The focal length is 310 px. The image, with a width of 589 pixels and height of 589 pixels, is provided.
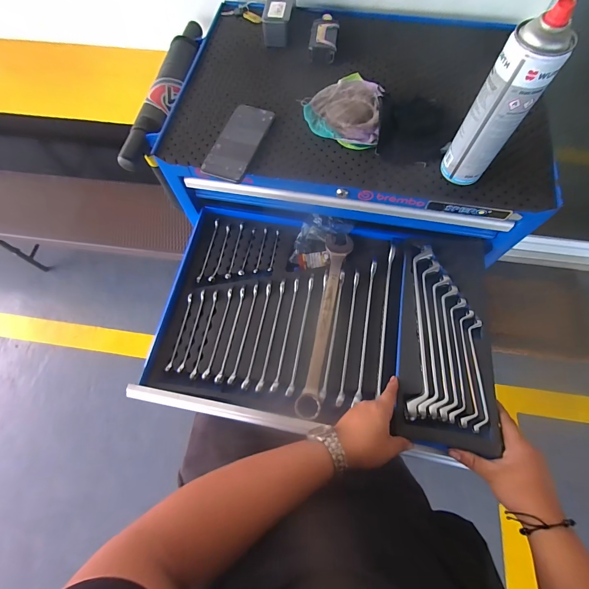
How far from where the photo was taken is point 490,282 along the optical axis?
1.32 metres

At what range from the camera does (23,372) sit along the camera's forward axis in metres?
1.42

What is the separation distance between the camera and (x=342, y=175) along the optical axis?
50.8cm

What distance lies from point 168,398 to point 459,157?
0.59 meters

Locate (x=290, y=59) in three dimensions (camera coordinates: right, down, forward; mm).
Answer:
(-8, -463, 606)

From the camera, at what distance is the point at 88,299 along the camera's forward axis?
5.085 ft

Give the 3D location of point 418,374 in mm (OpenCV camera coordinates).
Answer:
(203, 130, 503)

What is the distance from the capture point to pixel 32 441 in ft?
4.18

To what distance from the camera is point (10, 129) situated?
4.643 feet

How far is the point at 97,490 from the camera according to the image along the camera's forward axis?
1226 mm

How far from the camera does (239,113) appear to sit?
1.828 feet

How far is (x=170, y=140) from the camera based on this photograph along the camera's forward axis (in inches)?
21.46

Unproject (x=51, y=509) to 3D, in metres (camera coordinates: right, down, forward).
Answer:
(-0.931, 0.825, 1.180)

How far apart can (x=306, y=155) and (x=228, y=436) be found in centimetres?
50.6

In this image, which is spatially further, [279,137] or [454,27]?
[454,27]

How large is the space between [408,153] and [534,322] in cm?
118.2

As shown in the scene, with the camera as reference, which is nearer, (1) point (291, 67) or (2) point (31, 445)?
(1) point (291, 67)

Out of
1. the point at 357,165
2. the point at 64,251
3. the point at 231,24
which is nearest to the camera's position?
the point at 357,165

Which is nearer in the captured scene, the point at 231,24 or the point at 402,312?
the point at 402,312

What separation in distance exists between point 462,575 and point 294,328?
1.352 feet

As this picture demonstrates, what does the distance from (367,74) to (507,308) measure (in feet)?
3.83

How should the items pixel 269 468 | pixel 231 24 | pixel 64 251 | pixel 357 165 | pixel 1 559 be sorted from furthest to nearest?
1. pixel 64 251
2. pixel 1 559
3. pixel 231 24
4. pixel 357 165
5. pixel 269 468

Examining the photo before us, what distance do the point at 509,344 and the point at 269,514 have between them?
138.3 centimetres
